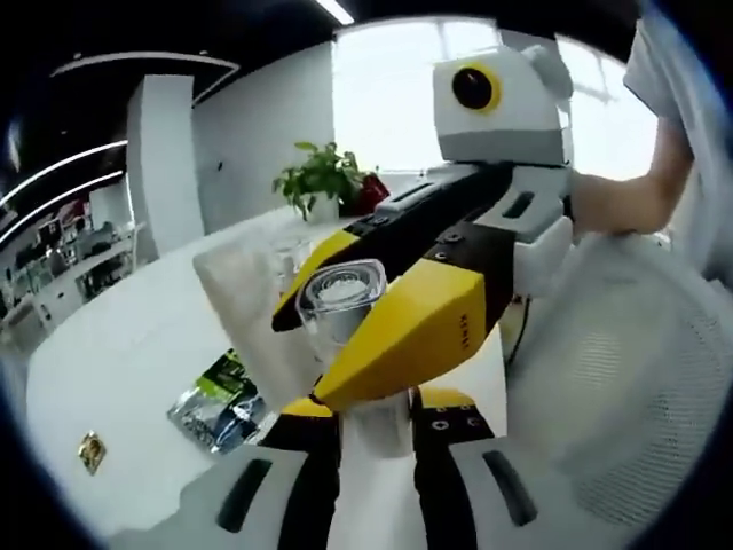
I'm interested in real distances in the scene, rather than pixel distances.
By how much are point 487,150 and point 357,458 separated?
0.246m

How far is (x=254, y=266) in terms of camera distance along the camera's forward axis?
13.3 centimetres

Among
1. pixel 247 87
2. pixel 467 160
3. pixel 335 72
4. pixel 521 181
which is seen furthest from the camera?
pixel 247 87

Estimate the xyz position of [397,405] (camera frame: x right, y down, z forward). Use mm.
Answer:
(10, 51, 84)

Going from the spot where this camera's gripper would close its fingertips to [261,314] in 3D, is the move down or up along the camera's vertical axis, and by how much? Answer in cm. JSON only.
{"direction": "up", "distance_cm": 2.6}

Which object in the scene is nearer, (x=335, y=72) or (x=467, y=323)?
(x=467, y=323)

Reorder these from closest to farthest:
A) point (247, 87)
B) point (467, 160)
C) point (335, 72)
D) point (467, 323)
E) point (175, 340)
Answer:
point (467, 323) → point (467, 160) → point (175, 340) → point (335, 72) → point (247, 87)

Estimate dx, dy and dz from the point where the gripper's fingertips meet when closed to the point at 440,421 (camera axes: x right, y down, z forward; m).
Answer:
(0.027, 0.001, -0.053)

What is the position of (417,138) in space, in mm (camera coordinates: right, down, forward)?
(442, -1303, 2019)

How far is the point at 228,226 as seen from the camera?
293.9cm

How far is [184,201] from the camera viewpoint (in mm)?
2095

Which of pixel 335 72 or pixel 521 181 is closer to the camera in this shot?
pixel 521 181

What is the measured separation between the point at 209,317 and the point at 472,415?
1.473 ft

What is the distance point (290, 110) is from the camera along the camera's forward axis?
2.133 m

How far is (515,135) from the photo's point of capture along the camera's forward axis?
8.6 cm

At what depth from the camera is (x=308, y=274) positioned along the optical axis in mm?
90

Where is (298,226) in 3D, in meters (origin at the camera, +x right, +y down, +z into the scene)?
(-0.297, -0.199, 0.948)

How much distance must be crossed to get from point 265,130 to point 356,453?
120.47 inches

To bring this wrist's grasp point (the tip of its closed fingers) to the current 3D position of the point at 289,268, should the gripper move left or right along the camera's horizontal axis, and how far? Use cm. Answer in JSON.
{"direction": "left", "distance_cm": 5.7}

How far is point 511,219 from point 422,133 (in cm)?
237.3

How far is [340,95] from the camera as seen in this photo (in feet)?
6.481

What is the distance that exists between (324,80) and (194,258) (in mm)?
2774

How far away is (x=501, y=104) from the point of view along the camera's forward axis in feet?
0.265

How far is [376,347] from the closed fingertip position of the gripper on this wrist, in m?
0.080

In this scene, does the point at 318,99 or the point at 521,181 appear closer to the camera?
the point at 521,181

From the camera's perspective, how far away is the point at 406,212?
0.349ft

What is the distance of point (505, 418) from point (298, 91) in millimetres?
2992
